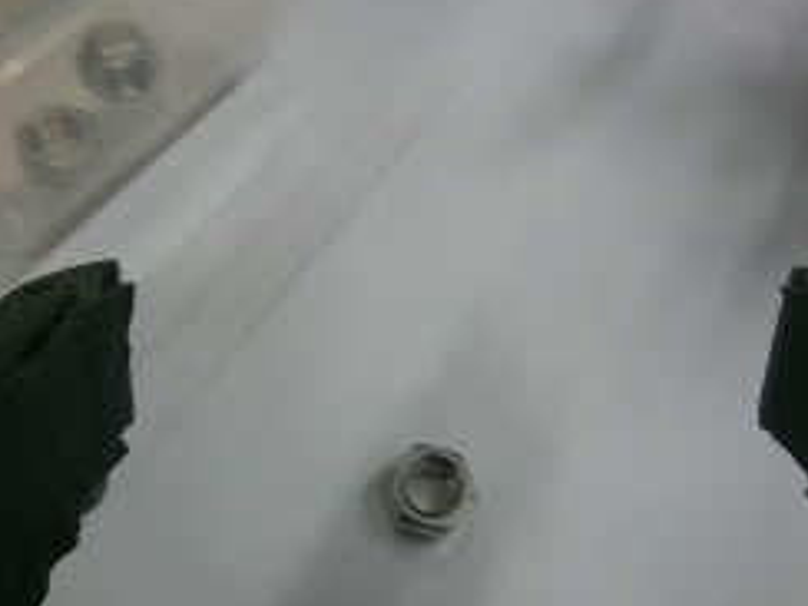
<question>Guess how far the silver steel hex nut at (432, 495) is from the lens.</question>
<answer>0.184 metres.</answer>
<question>Could a parallel gripper set to 0.06 metres close around the silver steel hex nut at (432, 495)?</question>
<answer>Yep.</answer>
